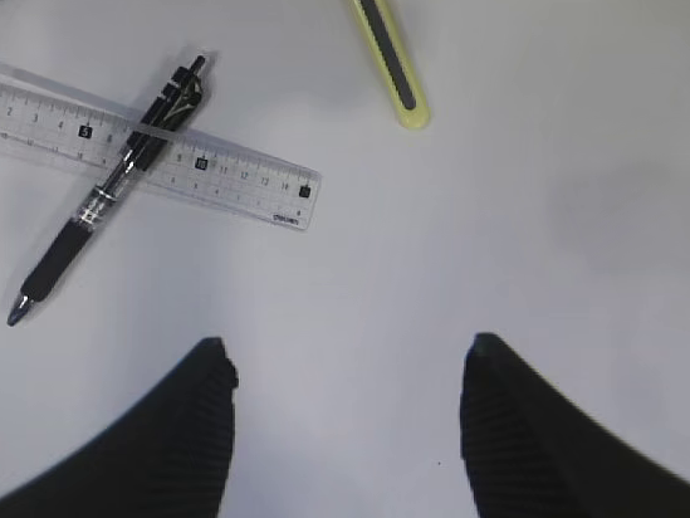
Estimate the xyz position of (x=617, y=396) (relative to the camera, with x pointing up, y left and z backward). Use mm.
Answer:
(-73, -145, -333)

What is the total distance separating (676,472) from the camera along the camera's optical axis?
0.344 m

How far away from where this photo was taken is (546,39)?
301 mm

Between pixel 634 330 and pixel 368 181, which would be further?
pixel 634 330

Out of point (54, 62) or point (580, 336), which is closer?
point (54, 62)

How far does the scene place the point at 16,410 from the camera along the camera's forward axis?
0.294 m

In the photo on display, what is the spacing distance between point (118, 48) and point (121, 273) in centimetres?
10.3

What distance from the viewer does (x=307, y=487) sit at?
0.318 m

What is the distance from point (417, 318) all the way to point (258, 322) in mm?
80

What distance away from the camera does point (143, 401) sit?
9.2 centimetres

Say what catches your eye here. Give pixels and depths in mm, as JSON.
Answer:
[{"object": "ruler", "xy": [229, 177], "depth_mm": 288}]

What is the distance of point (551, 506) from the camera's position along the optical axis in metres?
0.078

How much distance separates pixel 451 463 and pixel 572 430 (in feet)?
0.842

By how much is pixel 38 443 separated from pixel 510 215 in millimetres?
252

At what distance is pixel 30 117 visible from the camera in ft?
0.857

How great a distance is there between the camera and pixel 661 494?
0.230 feet

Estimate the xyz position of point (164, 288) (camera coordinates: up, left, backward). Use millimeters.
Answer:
(-14, 86, -295)
